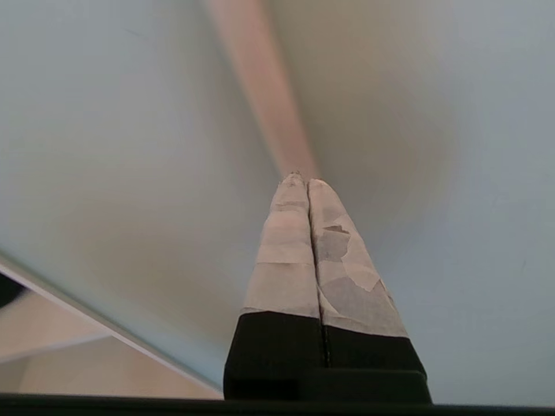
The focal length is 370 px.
### So how far away from us is the spot at pixel (122,326) in this picture? Give it in centimetres. Answer in JSON.
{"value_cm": 33.2}

### So how far away from us is the spot at pixel (173,382) in this picture? Give it in centimetres. Answer in JSON.
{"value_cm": 87.3}

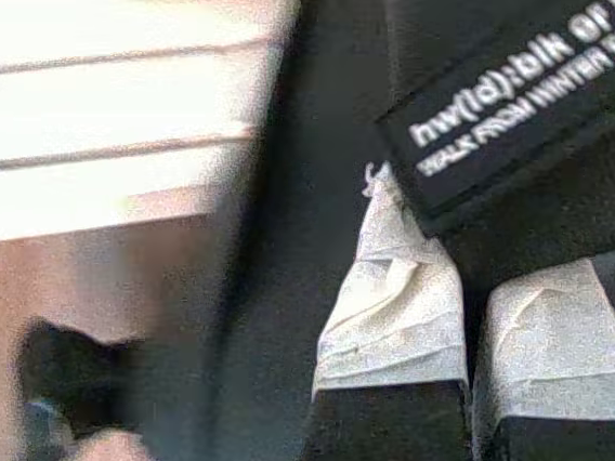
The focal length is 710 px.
### So how far away from us is the spot at pixel (129,251) in this picture? Give it in centimetres. Answer in JSON.
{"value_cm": 39.5}

### So how far away from us is the spot at pixel (55,41) in this picture? Give it in centimetres. Answer in JSON.
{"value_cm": 31.4}

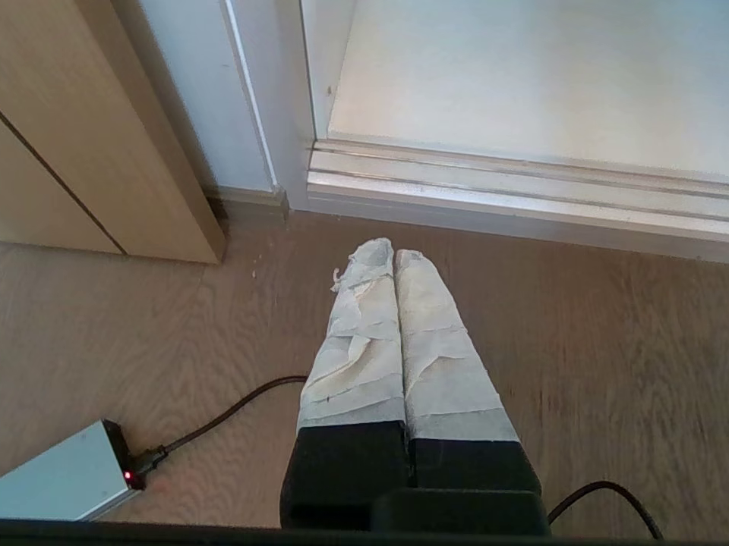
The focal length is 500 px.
### So how far away from us is the grey box near (45,481) in this picture? Give it in centimetres. Answer in JSON.
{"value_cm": 57.5}

### So how far away from us is the spot at pixel (574,246) in this picture? Give it in centimetres. Answer in JSON.
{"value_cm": 81.7}

